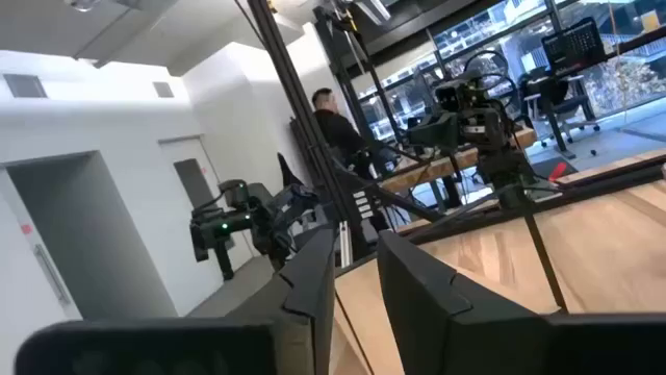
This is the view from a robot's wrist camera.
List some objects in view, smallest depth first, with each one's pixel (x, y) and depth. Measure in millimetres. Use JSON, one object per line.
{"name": "wooden desk", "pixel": [607, 253], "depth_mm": 456}
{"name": "black metal frame", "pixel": [343, 203], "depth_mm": 812}
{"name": "white door", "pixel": [67, 306], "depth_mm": 2978}
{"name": "black office chair", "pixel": [566, 99], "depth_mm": 3776}

